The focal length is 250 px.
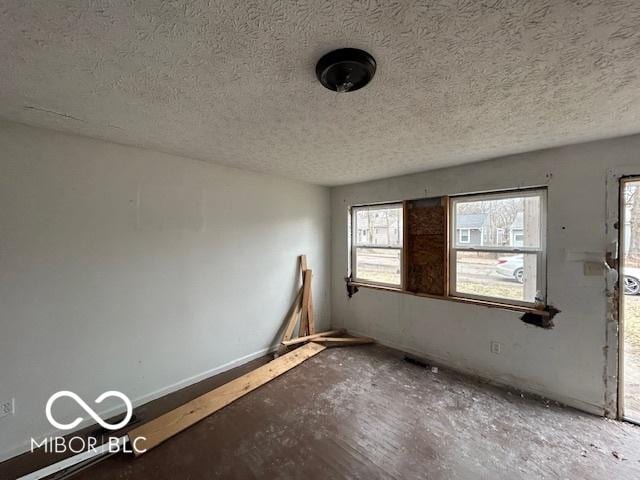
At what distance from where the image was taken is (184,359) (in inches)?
104

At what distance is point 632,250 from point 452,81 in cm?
273

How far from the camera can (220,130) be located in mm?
1957

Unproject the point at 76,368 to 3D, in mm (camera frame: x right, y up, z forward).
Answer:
(-1950, -1029, 2031)

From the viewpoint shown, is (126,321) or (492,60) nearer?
(492,60)

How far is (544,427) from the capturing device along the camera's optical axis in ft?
6.73

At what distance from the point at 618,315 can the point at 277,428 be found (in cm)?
298

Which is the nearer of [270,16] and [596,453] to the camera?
[270,16]

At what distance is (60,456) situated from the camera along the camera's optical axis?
1.80m

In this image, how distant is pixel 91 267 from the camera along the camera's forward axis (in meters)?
2.10

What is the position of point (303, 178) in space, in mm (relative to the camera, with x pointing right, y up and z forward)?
(-231, 862, 3557)

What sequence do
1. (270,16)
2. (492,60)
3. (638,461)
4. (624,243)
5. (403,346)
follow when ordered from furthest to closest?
(403,346), (624,243), (638,461), (492,60), (270,16)

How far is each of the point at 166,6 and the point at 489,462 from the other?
9.88 feet

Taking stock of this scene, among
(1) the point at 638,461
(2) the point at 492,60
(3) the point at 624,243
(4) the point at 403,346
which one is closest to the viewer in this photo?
(2) the point at 492,60

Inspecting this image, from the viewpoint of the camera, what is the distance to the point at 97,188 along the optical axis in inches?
83.4

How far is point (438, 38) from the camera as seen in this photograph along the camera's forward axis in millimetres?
1046

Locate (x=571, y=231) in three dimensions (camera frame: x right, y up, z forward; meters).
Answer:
(2.30, 0.08, 2.32)

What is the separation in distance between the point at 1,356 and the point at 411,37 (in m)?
3.14

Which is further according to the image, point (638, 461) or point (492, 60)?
point (638, 461)

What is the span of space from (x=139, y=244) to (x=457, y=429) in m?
3.16

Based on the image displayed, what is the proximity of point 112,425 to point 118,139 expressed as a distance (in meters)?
2.37

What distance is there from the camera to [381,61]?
118cm

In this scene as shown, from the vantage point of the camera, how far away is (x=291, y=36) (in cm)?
103
